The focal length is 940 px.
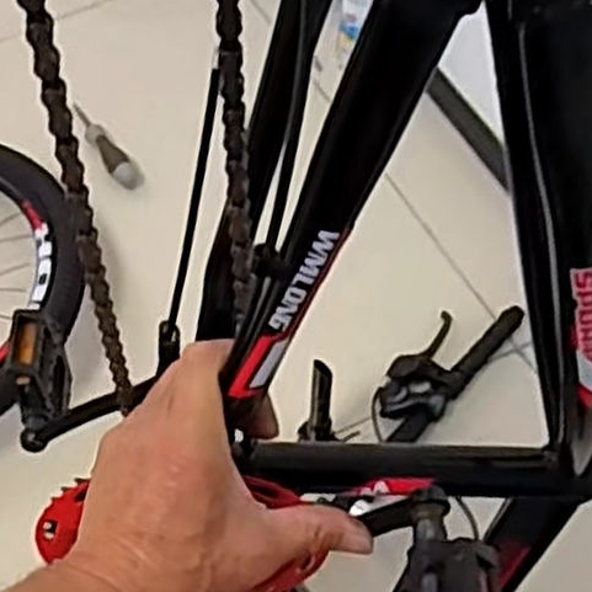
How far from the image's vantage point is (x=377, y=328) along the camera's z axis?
3.982ft

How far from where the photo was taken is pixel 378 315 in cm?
122.4

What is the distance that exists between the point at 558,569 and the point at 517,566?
39.6cm

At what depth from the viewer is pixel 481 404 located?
1146mm

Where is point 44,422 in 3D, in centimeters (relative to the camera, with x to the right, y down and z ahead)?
(-18.9, 9.4, 68.9)

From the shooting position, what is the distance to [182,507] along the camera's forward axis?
408mm

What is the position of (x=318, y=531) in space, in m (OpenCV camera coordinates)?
(0.011, 0.112, 0.444)

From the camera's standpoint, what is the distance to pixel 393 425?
1120 mm

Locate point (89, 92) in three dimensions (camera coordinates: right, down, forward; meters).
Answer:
(-0.294, -0.283, 1.353)

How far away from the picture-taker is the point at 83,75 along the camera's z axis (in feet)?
4.453

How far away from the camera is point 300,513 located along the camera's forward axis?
444mm

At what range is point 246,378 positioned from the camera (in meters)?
0.410

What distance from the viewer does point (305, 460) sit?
573 millimetres

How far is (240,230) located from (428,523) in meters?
0.166
